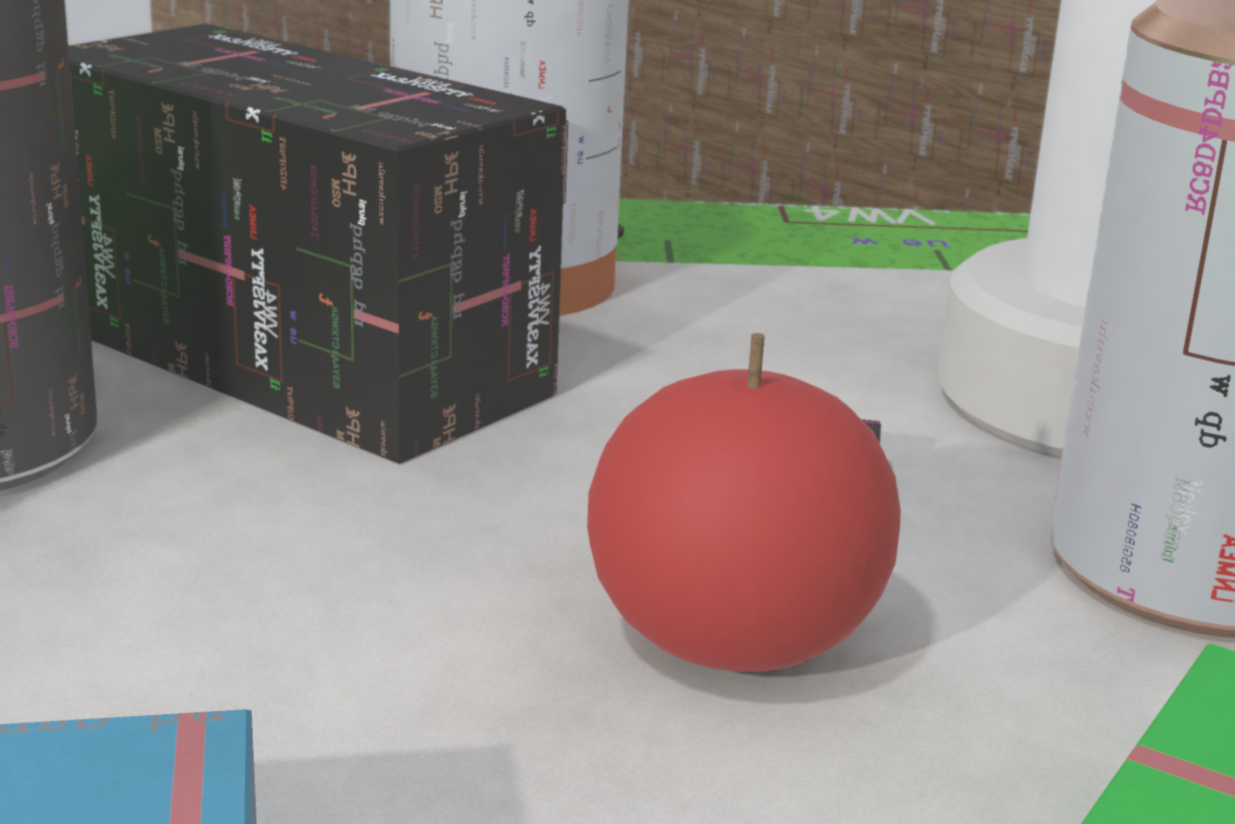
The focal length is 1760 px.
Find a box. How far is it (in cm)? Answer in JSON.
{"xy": [321, 232], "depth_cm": 41.5}
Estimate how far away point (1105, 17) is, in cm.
42.0
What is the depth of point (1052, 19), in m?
2.976
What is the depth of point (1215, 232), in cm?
33.3
